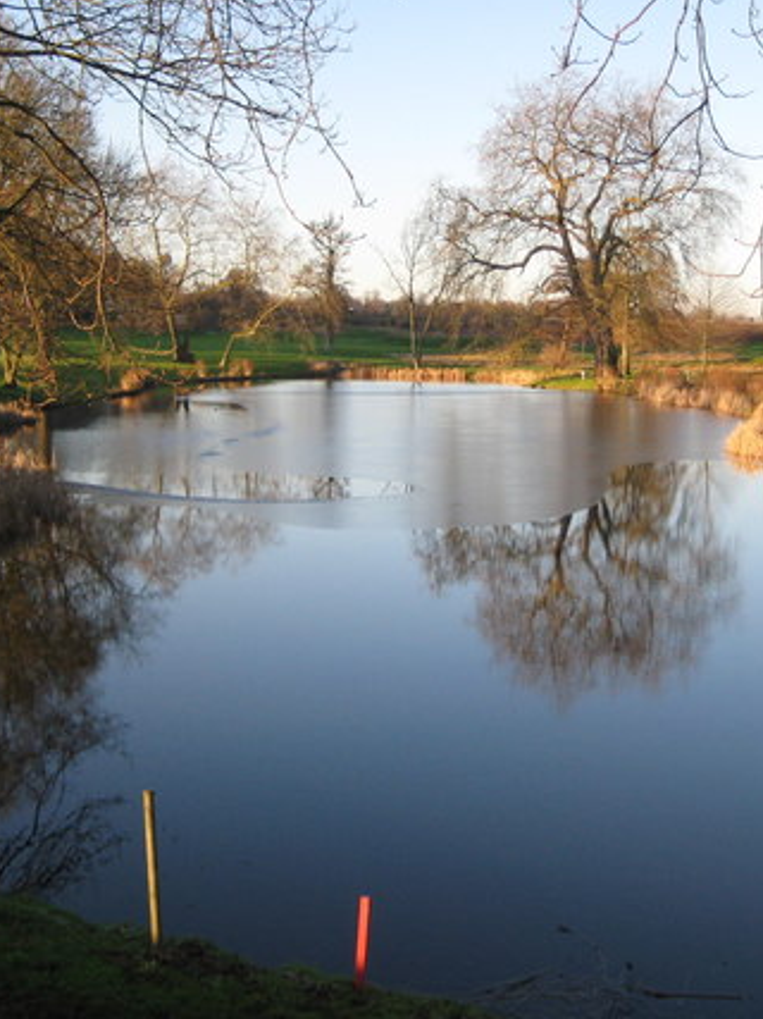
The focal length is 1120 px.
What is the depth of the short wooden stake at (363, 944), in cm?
421.1
